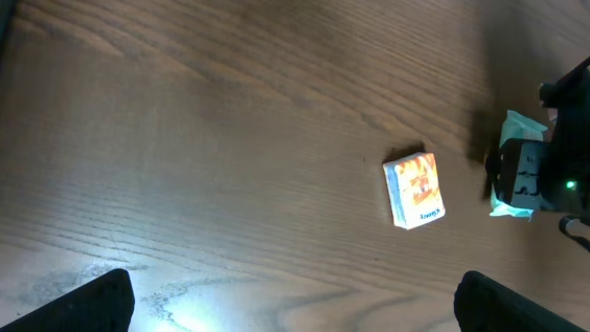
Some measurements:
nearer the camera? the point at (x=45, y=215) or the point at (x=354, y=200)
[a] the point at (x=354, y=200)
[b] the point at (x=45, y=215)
[b]
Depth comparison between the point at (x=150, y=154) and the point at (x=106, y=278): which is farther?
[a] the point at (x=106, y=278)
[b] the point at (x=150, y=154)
[b]
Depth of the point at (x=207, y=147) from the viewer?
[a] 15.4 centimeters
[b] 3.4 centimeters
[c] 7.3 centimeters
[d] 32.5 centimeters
[d]
